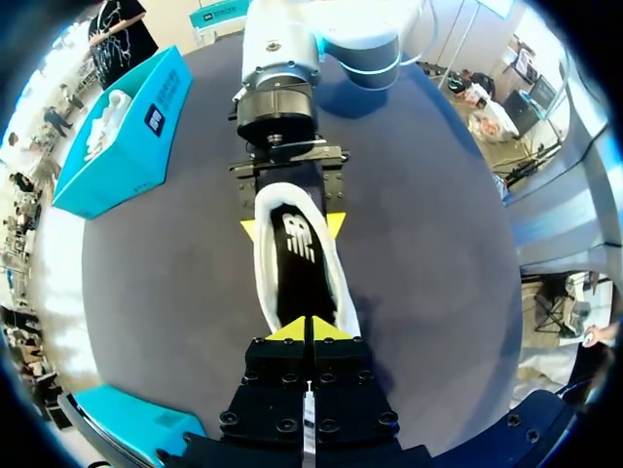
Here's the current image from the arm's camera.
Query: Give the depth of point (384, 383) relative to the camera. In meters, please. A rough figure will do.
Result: about 0.22 m
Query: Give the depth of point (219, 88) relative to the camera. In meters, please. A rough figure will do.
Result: about 0.35 m
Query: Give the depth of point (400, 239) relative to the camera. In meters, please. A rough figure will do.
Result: about 0.27 m
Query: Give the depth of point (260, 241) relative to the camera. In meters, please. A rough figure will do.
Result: about 0.19 m
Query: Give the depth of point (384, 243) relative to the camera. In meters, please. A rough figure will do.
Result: about 0.27 m
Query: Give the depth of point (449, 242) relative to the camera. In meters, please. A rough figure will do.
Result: about 0.26 m
